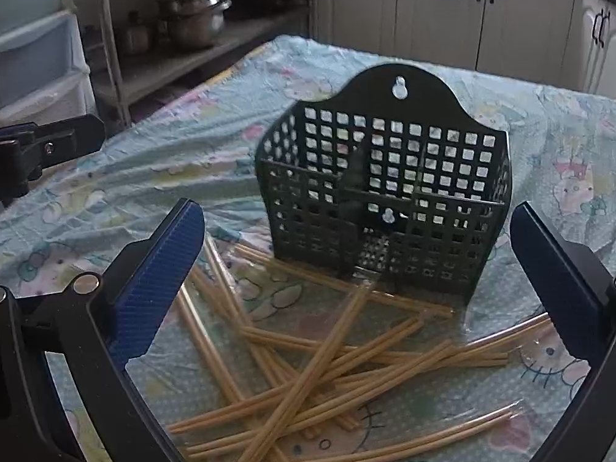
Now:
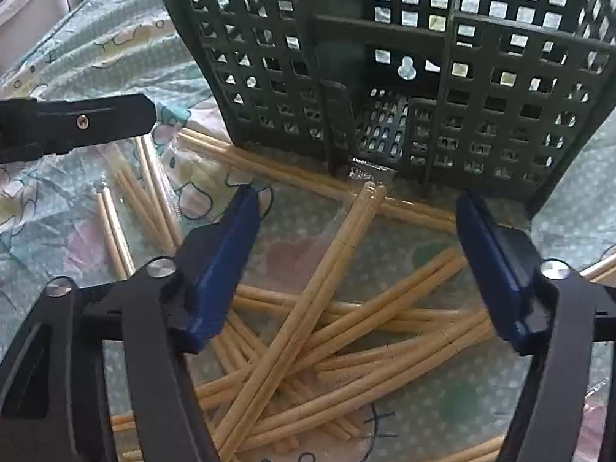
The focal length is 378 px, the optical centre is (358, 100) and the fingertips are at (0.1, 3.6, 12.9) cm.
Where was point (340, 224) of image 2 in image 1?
[346, 305]
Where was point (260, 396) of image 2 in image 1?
[296, 401]
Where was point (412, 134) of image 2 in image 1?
[391, 254]
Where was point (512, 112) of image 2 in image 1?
[447, 239]
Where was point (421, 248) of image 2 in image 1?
[395, 319]
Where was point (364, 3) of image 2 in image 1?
[364, 175]
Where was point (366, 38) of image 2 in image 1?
[366, 199]
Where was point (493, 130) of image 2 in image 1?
[438, 250]
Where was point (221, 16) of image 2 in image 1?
[288, 181]
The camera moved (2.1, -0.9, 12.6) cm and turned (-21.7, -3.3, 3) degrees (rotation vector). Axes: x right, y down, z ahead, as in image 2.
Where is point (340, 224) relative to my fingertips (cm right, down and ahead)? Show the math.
Same point in image 1: (346, 305)
Lens distortion: too large to triangulate
Depth ≈ 17.3 cm
Right of the camera ≈ -0.8 cm
Down from the camera ≈ 5.9 cm
Offset = (right, down, depth) - fingertips = (-0.8, 5.9, 17.3) - (0.1, 3.6, 12.9) = (-0.9, 2.3, 4.4) cm
Would the fingertips close on that exact spot? no
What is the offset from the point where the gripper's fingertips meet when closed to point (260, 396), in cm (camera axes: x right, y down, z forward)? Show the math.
Same point in image 1: (296, 401)
Lens distortion: too large to triangulate
Depth ≈ 11.2 cm
Right of the camera ≈ -3.9 cm
Down from the camera ≈ 11.8 cm
Offset = (right, down, depth) - fingertips = (-3.9, 11.8, 11.2) - (0.1, 3.6, 12.9) = (-4.0, 8.2, -1.7) cm
Would the fingertips close on that exact spot? no
